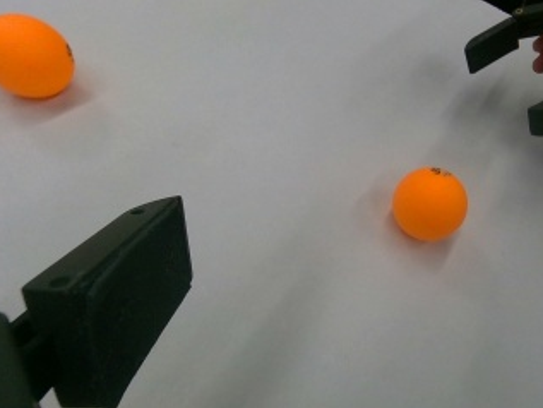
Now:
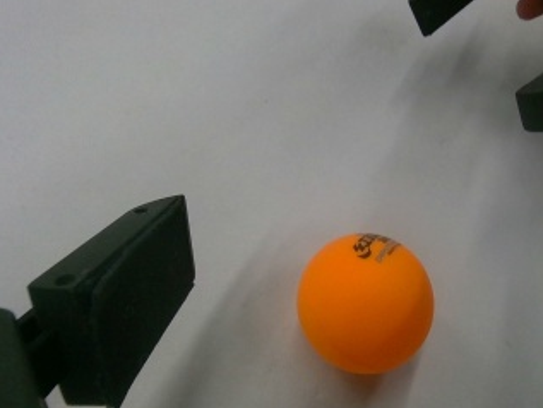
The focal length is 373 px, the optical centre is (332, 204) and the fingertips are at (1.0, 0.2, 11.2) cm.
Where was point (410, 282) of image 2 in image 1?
[456, 191]
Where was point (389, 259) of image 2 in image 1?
[448, 177]
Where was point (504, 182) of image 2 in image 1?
[509, 177]
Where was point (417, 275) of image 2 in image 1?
[460, 190]
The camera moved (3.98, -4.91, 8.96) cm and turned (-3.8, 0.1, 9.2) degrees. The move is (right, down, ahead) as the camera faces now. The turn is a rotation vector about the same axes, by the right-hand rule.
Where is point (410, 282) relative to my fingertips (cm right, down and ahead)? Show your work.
In image 1: (456, 191)
Lens distortion: small
Corrected for the turn = (456, 191) rotated by (3.8, -0.1, -9.2) degrees = (450, 146)
Disparity in y = 146 - 282 = -136 px
Pixels from centre = 146 - 204 = -58 px
Depth = (focal length · move down - pixels from centre · move ahead) / disparity = (373 · (-4.91) - (-58) · 8.96) / (-136) = (-1831.43 - (-519.68)) / (-136) = -1311.75 / (-136) = 9.6 cm
Right of the camera = (x - centre x) · depth / focal length = (410 - 332) · 9.6 / 373 = 2.0 cm
Down from the camera = (y - centre y) · depth / focal length = (282 - 204) · 9.6 / 373 = 2.0 cm
From the fingertips = (right, down, depth) - fingertips = (2.0, 2.0, 9.6) - (1.0, 0.2, 11.2) = (1.0, 1.8, -1.6) cm
Between the fingers? maybe
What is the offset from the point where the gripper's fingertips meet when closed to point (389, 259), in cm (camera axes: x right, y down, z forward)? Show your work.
In image 1: (448, 177)
Lens distortion: small
Corrected for the turn = (448, 177) rotated by (3.8, -0.1, -9.2) degrees = (440, 134)
Disparity in y = 134 - 259 = -125 px
Pixels from centre = 134 - 204 = -70 px
Depth = (focal length · move down - pixels from centre · move ahead) / disparity = (373 · (-4.91) - (-70) · 8.96) / (-125) = (-1831.43 - (-627.2)) / (-125) = -1204.23 / (-125) = 9.6 cm
Right of the camera = (x - centre x) · depth / focal length = (389 - 332) · 9.6 / 373 = 1.5 cm
Down from the camera = (y - centre y) · depth / focal length = (259 - 204) · 9.6 / 373 = 1.4 cm
From the fingertips = (right, down, depth) - fingertips = (1.5, 1.4, 9.6) - (1.0, 0.2, 11.2) = (0.5, 1.2, -1.6) cm
Between the fingers? yes
